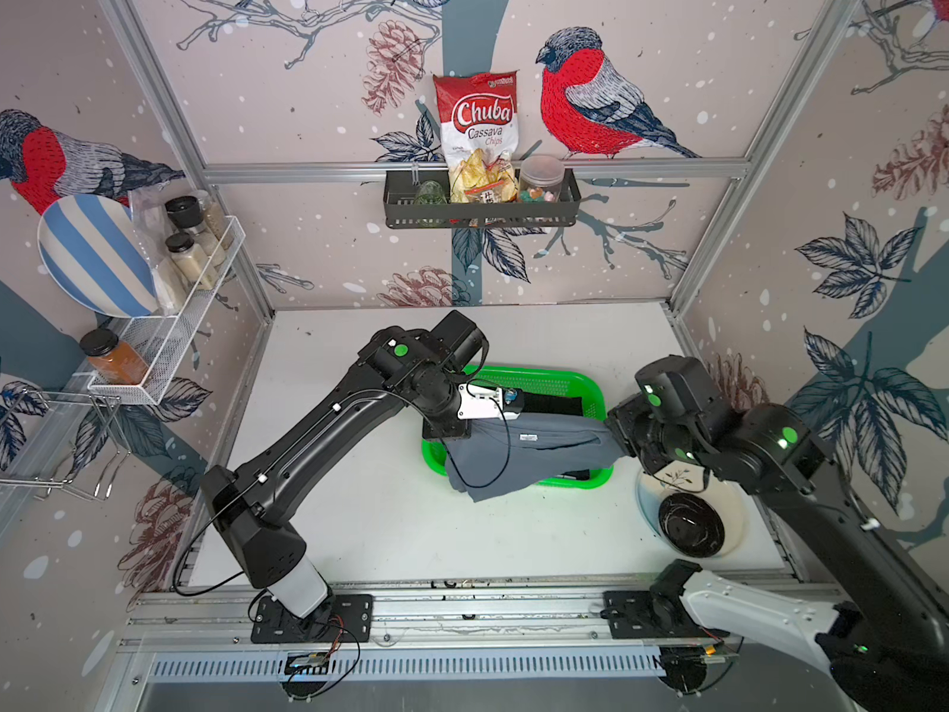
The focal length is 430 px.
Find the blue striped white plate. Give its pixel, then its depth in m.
(94, 249), 0.679 m
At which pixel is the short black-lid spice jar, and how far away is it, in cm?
(188, 255), 76.7 cm
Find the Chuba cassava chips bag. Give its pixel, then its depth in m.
(478, 112), 0.798 m
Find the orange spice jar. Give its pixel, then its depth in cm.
(111, 359), 61.8 cm
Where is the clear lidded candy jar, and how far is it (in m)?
(541, 175), 0.833 m
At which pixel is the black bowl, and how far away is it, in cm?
(689, 522), 82.8 cm
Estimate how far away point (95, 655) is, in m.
0.684
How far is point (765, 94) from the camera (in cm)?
85.6
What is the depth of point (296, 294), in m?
1.240
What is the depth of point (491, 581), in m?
0.805
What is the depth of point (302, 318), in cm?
125.5
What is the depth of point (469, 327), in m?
0.550
